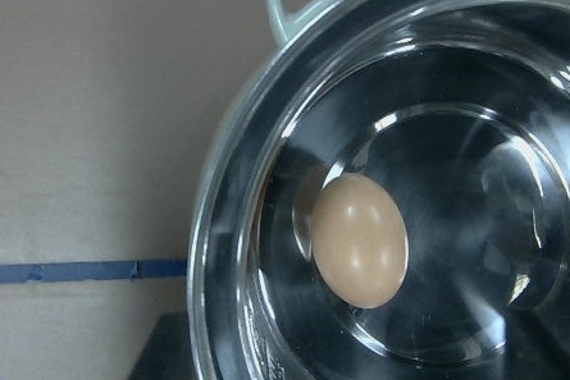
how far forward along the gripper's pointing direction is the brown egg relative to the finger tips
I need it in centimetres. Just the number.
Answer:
10.8
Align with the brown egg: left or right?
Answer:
right
